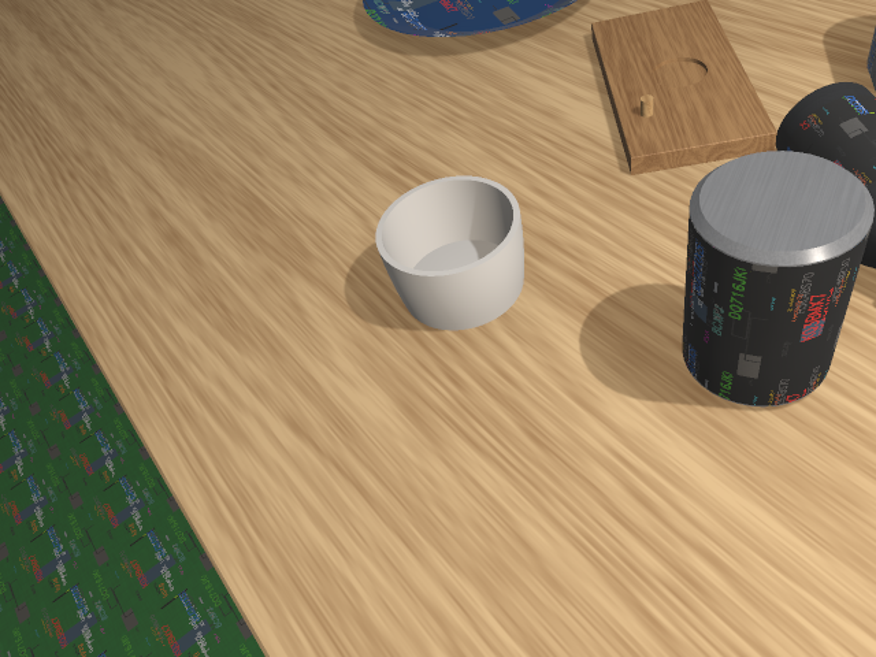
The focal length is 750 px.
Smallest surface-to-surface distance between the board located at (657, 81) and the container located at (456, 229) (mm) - 103 mm
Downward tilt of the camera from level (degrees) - 48 degrees
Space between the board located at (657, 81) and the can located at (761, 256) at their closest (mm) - 130 mm
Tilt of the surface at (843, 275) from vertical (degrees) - 1 degree
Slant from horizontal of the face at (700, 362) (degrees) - 90 degrees
